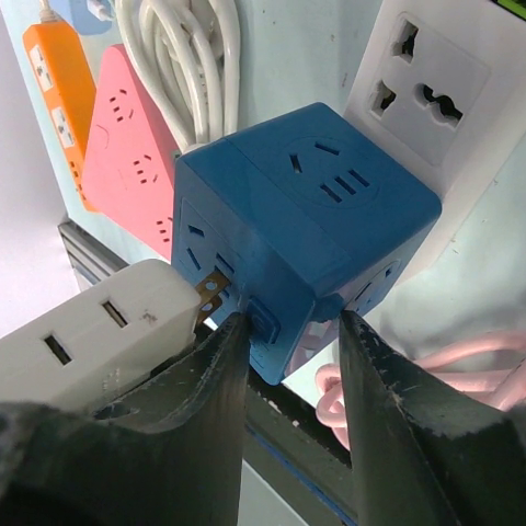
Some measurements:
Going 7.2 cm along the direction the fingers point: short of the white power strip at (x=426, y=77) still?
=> No
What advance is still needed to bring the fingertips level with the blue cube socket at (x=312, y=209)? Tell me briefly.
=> Estimated 1.3 cm.
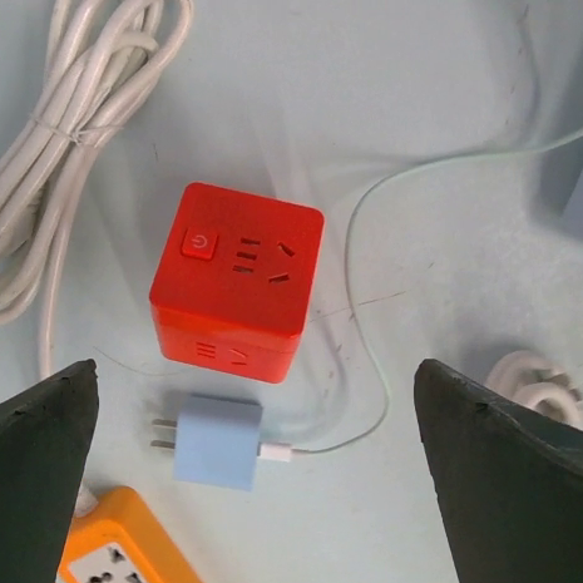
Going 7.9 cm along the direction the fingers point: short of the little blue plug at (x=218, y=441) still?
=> No
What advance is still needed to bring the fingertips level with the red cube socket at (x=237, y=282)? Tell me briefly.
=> Estimated 5.7 cm.
